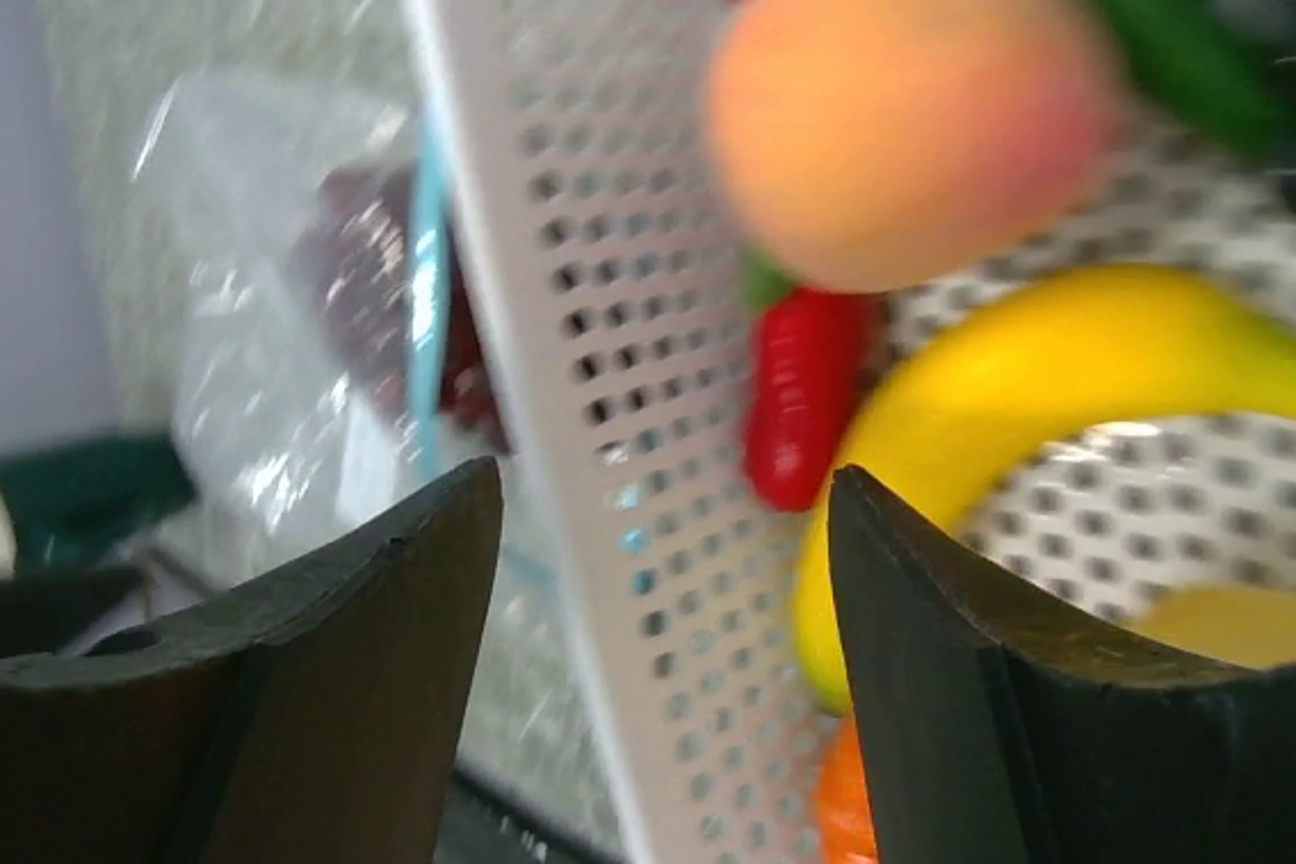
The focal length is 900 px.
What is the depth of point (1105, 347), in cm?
17.7
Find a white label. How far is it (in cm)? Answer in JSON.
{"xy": [370, 452], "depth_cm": 44.8}
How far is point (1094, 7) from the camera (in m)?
0.17
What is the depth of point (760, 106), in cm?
16.4
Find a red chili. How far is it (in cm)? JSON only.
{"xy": [813, 338], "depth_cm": 22.5}
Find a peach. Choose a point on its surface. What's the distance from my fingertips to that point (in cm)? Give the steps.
Where the fingertips would meet: at (658, 485), depth ≈ 14.9 cm
Peach: at (918, 92), depth ≈ 14.9 cm
Forward = object depth - fingertip depth = 14.9 - 14.9 = 0.0 cm
Right of the fingertips ≈ 4.3 cm
Down from the fingertips ≈ -6.5 cm
Total distance = √(forward² + right² + down²) = √(0.0² + 4.3² + (-6.5)²) = 7.8 cm
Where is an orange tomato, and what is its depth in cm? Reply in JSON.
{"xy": [843, 810], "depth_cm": 22.6}
